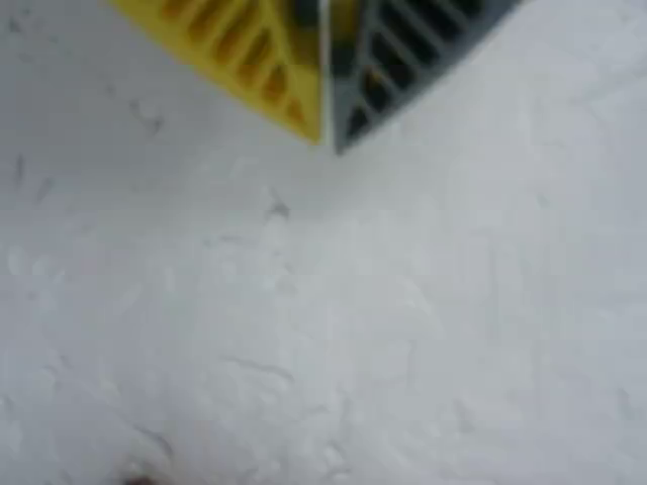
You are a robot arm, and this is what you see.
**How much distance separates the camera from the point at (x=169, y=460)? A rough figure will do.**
Around 0.15 m

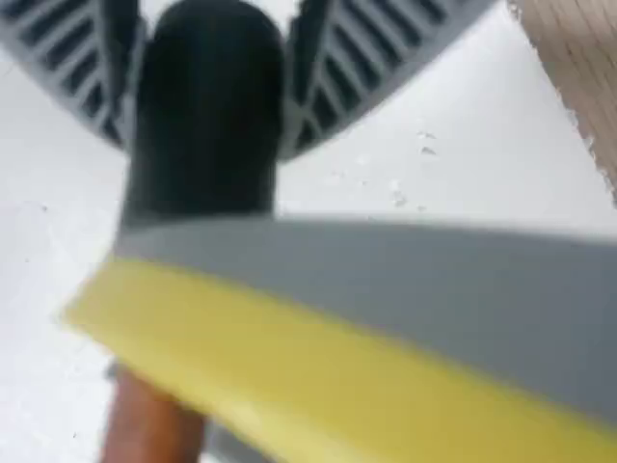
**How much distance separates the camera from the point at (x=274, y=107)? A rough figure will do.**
Around 0.11 m

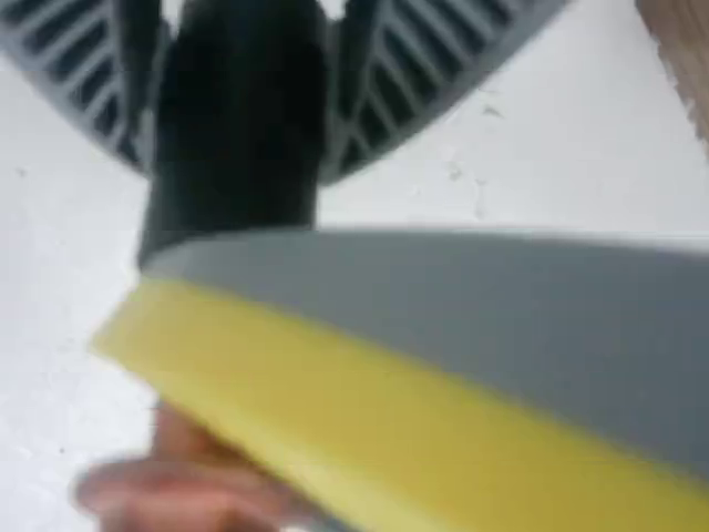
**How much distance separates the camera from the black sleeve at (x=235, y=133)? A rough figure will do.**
Around 0.08 m

